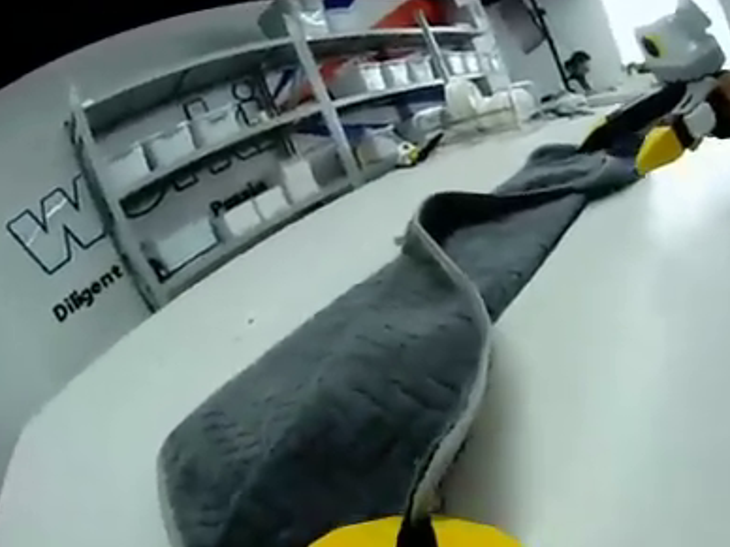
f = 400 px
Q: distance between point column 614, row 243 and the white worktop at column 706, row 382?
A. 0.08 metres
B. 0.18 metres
B. 0.18 metres
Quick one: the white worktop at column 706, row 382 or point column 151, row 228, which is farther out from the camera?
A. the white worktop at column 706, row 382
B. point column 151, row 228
B. point column 151, row 228
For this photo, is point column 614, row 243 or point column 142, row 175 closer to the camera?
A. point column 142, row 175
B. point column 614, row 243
B. point column 614, row 243
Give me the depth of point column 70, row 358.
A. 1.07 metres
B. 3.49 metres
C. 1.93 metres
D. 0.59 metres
C. 1.93 metres
